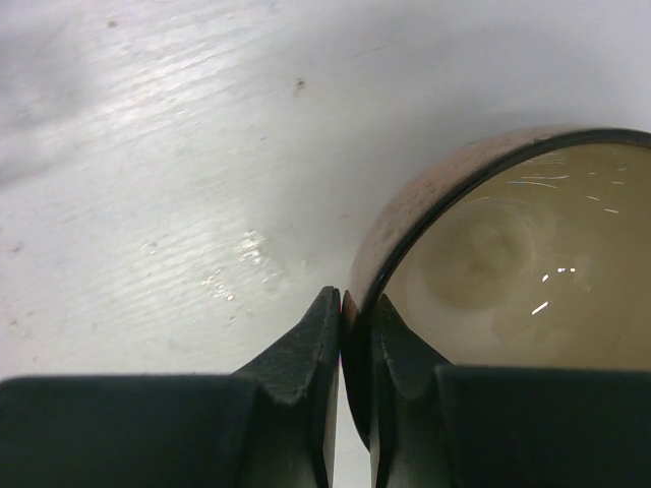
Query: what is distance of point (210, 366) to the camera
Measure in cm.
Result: 20.3 cm
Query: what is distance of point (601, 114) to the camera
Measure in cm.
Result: 17.1 cm
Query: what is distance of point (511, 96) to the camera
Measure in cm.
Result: 16.6 cm
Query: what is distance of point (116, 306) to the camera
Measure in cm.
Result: 18.9 cm
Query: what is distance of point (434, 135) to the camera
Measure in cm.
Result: 17.0 cm
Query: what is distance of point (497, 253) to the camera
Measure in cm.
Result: 17.6 cm
